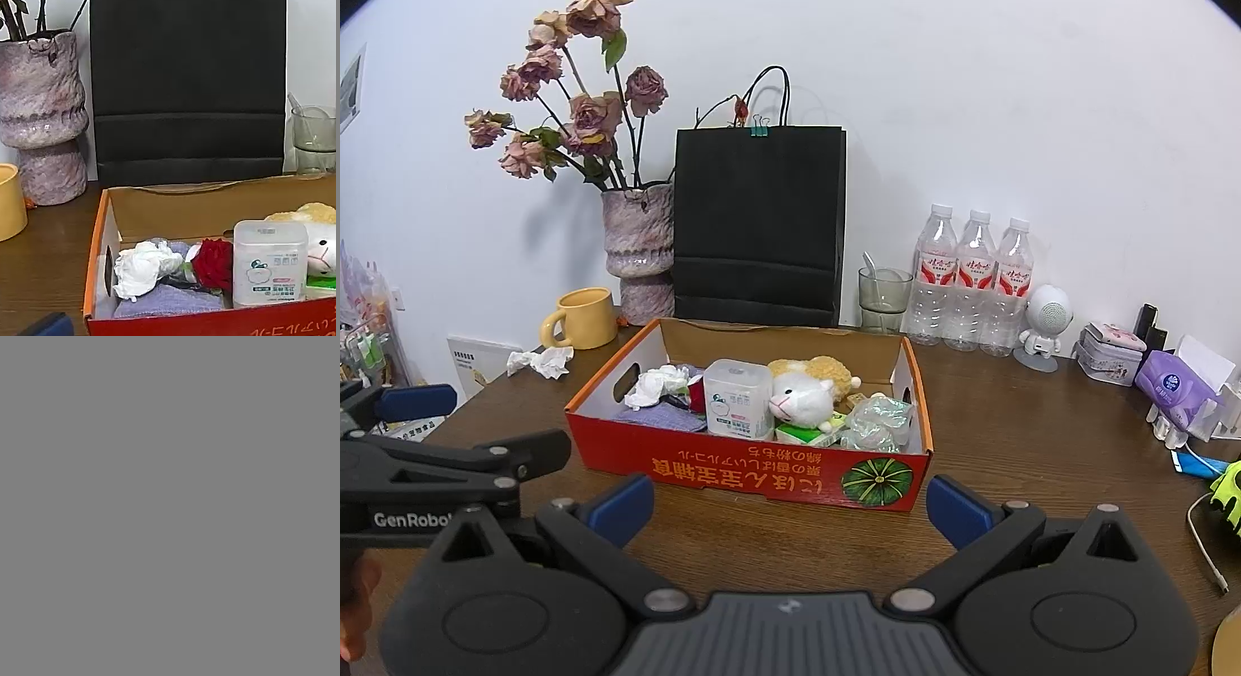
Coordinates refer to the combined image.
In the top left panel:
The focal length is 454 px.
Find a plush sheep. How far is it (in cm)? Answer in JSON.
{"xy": [332, 246], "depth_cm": 39.5}
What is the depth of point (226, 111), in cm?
58.7
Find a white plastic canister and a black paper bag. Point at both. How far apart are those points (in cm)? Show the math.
White plastic canister: pixel (268, 262), depth ≈ 37.5 cm
Black paper bag: pixel (189, 65), depth ≈ 56.3 cm
Gap in the image plane ≈ 24.1 cm
Depth gap = 56.3 − 37.5 = 18.8 cm
Distance = √(gap in the image plane² + depth gap²) = √(24.1² + 18.8²) = 30.6 cm
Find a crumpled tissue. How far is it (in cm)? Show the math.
Position in the image: (142, 268)
Edge pixels: (129, 248), (156, 284)
Apparent span = √((156 − 129)² + (284 − 248)²) = 45 px
Actual span ≈ 4.3 cm
Depth = focal length × actual span ÷ apparent span = 454 × 4.3 ÷ 45 = 43.4 cm
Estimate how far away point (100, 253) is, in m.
0.396
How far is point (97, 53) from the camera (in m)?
0.547
